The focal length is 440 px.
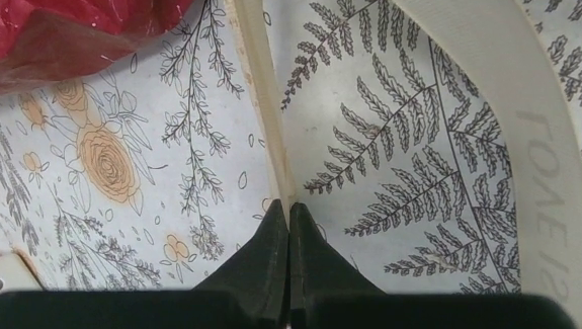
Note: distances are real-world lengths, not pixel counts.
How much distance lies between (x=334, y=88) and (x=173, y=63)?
0.211 ft

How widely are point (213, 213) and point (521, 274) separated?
113 millimetres

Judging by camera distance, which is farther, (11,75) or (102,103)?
(102,103)

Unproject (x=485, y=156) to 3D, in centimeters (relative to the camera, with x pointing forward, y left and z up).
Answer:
(11.2, -5.1, 0.2)

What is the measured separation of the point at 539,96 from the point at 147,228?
173 mm

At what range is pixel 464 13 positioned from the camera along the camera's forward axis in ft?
0.328

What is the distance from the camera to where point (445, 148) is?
4.59 inches

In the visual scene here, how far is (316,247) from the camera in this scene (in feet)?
0.337

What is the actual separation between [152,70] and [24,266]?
21.7 centimetres

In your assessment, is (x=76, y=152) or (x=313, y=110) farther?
(x=76, y=152)

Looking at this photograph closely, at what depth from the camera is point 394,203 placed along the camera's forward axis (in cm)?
13.2

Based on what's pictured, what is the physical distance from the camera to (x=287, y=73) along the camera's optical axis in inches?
5.25

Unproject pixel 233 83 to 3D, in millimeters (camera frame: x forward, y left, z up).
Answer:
(146, 19, 27)

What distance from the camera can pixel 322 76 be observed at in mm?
128

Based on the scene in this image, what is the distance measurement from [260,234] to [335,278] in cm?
3.3

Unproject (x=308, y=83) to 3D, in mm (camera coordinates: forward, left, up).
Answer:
(131, -5, 24)

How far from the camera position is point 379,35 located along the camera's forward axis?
114 millimetres

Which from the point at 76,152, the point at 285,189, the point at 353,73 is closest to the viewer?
the point at 353,73

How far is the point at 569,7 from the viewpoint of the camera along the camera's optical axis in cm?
9.0

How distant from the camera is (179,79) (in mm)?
158

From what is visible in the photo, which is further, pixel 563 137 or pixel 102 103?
pixel 102 103

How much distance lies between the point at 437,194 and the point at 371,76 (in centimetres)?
3.9

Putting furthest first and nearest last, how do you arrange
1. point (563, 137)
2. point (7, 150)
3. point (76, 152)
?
point (7, 150)
point (76, 152)
point (563, 137)
